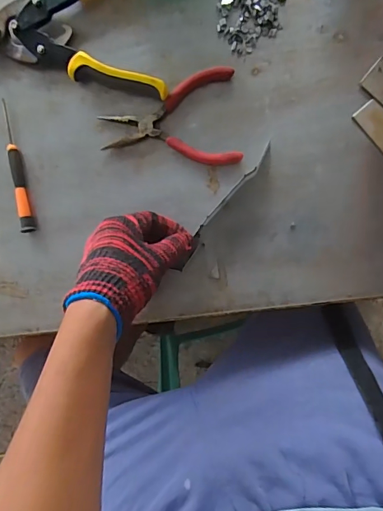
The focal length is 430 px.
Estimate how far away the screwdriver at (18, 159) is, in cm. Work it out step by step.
Edges: (2, 98), (29, 232)
True span parallel to the image plane ~ 15.0 cm
Span in pixels = sqrt((29 - 2)**2 + (232 - 98)**2) = 137 px
Depth = focal length * true span / span in pixels = 430 * 15.0 / 137 = 47.1 cm
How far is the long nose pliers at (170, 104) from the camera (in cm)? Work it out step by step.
Edges: (101, 150), (233, 69)
True span parallel to the image plane ~ 16.6 cm
Span in pixels = sqrt((233 - 101)**2 + (150 - 69)**2) = 155 px
Depth = focal length * true span / span in pixels = 430 * 16.6 / 155 = 46.1 cm
